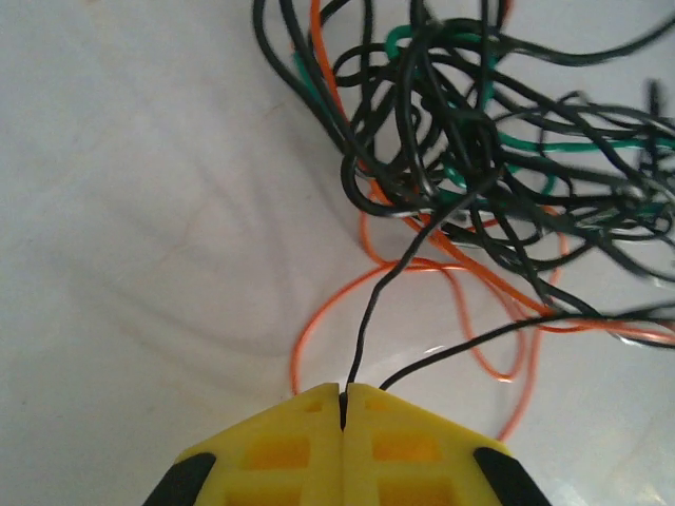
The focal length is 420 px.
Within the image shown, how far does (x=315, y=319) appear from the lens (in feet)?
0.378

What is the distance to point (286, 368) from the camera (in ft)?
0.368

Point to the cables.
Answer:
(464, 179)

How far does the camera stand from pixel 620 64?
0.565ft

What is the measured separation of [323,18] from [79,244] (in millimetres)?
85

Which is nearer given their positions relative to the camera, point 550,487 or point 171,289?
point 171,289

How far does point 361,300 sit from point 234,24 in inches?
3.18

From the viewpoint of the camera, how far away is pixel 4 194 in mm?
85

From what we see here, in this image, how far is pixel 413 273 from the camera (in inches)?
5.09

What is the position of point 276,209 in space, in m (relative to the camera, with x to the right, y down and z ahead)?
(-0.016, -0.011, 0.110)

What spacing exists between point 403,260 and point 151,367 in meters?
0.073

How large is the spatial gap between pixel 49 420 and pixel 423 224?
107 millimetres

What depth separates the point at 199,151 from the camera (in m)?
0.101

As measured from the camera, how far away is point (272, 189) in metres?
0.109

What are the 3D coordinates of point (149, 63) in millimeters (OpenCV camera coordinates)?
(-44, -44, 96)

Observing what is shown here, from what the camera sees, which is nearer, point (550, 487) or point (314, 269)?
point (314, 269)

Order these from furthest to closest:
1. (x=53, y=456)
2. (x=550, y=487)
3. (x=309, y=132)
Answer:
(x=550, y=487)
(x=309, y=132)
(x=53, y=456)

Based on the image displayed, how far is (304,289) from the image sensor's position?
114 mm
